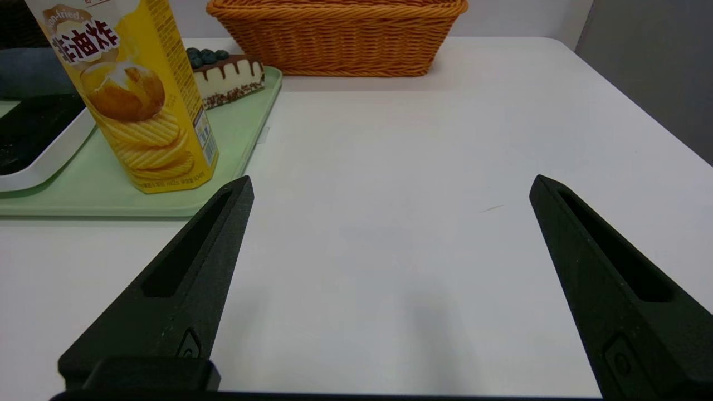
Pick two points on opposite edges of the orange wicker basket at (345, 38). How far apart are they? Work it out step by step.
Real size: about 24.5 cm
Edges: (233, 38), (444, 38)
Apparent size = 444 - 233 = 211 px
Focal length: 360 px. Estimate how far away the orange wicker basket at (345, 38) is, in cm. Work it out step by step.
Depth = focal length * real size / apparent size = 360 * 24.5 / 211 = 41.8 cm
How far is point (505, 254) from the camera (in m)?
0.239
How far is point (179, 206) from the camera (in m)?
0.275
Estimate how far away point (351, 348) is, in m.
0.191
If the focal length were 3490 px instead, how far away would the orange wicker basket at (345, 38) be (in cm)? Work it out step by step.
Depth = focal length * real size / apparent size = 3490 * 24.5 / 211 = 405.2 cm
